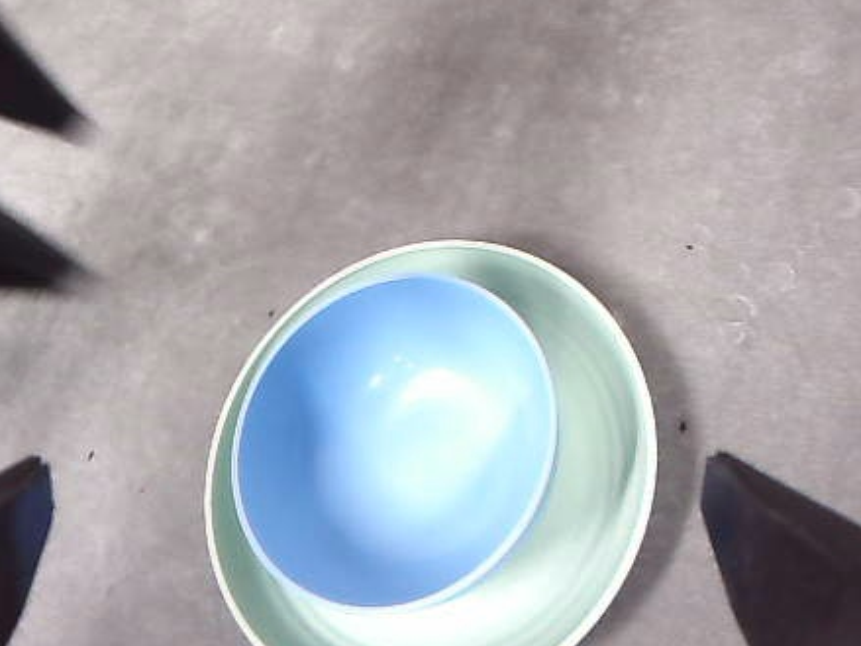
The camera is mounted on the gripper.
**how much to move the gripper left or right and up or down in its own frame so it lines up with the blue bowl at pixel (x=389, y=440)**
Right: 0.5 cm and down: 14.4 cm

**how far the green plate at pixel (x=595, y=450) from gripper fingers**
25.9 cm

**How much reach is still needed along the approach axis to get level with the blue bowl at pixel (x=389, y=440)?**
24.0 cm

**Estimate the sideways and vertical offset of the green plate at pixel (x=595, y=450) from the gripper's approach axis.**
Right: 8.9 cm and down: 12.8 cm

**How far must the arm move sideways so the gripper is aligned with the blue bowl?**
Right: 0.5 cm

